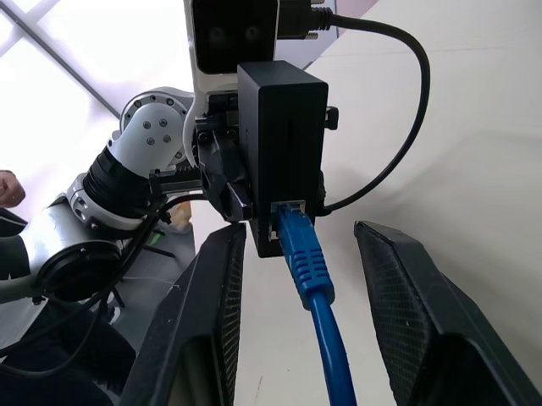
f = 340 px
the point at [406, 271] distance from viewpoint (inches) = 2.7
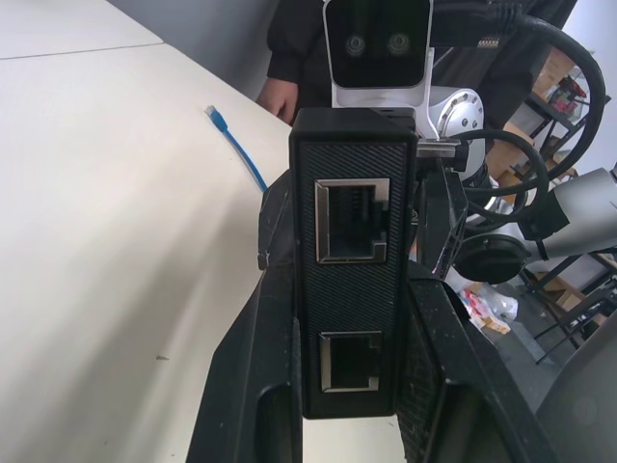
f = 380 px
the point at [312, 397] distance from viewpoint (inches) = 3.1
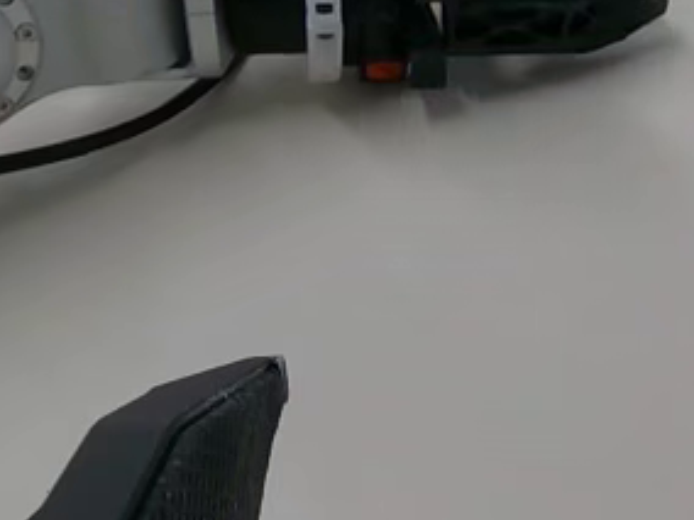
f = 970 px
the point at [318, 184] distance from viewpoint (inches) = 11.5
